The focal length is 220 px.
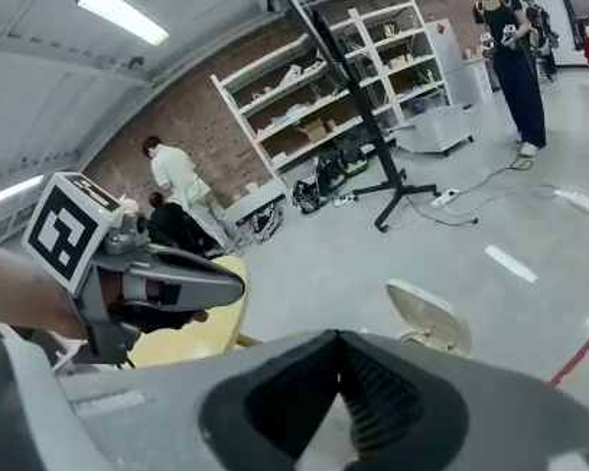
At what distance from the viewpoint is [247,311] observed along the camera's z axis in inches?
69.01

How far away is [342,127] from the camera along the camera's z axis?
2.696m

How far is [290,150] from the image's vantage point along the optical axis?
127.64 inches

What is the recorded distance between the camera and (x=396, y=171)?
1.513 meters

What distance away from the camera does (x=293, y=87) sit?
278.2 centimetres

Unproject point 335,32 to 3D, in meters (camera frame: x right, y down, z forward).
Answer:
(0.437, -2.786, 2.292)

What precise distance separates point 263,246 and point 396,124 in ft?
8.598

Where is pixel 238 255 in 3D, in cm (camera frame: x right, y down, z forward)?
(-70.5, 24.6, 279.5)

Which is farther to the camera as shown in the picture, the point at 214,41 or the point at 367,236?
the point at 214,41

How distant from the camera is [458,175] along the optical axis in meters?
1.462

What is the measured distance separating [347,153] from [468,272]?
217.6 cm

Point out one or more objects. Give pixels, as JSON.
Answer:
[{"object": "bin", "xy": [432, 315]}]

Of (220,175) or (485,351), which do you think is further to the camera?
(220,175)

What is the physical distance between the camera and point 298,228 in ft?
7.895

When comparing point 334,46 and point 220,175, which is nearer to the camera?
point 334,46

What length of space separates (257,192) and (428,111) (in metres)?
2.908

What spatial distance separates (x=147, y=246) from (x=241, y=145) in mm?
3464

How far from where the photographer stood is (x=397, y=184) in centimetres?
156.1
